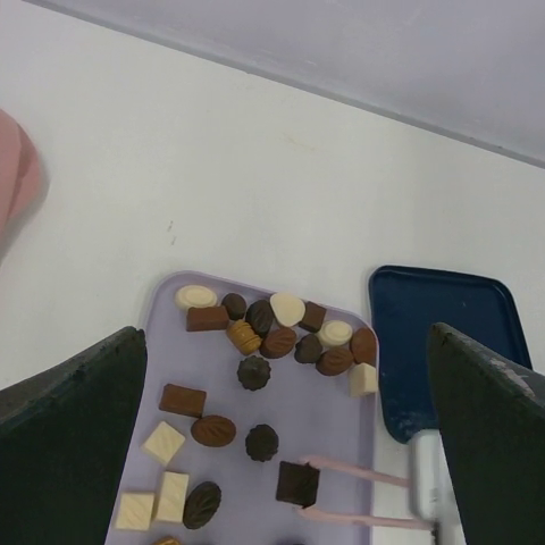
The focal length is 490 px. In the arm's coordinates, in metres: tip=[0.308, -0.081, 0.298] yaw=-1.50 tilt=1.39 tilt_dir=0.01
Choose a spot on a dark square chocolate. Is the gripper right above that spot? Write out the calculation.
Dark square chocolate: pixel (312, 320)
Spot straight below the gripper: (172, 459)
Gap right in the image ~ 0.115 m
Gap up in the image ~ 0.128 m
Image right, in the arm's axes = (cos(yaw), sin(yaw)) = (cos(-1.50), sin(-1.50)) = (0.071, -0.997)
Image up, in the arm's axes = (-sin(yaw), cos(yaw)) = (0.997, 0.071)
Move = gap right * image right + gap up * image up = 0.115 * (0.071, -0.997) + 0.128 * (0.997, 0.071) = (0.136, -0.106) m
New position = tip + move = (0.308, -0.081) + (0.136, -0.106) = (0.444, -0.187) m
Length of the move = sqrt(0.136**2 + (-0.106)**2) = 0.172 m
Lined up (within 0.02 m)? 0.172 >= 0.02, so no
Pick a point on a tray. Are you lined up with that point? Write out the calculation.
Tray: pixel (321, 420)
Spot straight below the gripper: (172, 459)
Gap right in the image ~ 0.128 m
Gap up in the image ~ 0.040 m
Image right, in the arm's axes = (cos(yaw), sin(yaw)) = (cos(-1.50), sin(-1.50)) = (0.071, -0.997)
Image up, in the arm's axes = (-sin(yaw), cos(yaw)) = (0.997, 0.071)
Move = gap right * image right + gap up * image up = 0.128 * (0.071, -0.997) + 0.040 * (0.997, 0.071) = (0.049, -0.125) m
New position = tip + move = (0.308, -0.081) + (0.049, -0.125) = (0.357, -0.206) m
Length of the move = sqrt(0.049**2 + (-0.125)**2) = 0.134 m
Lined up (within 0.02 m)? 0.134 >= 0.02, so no
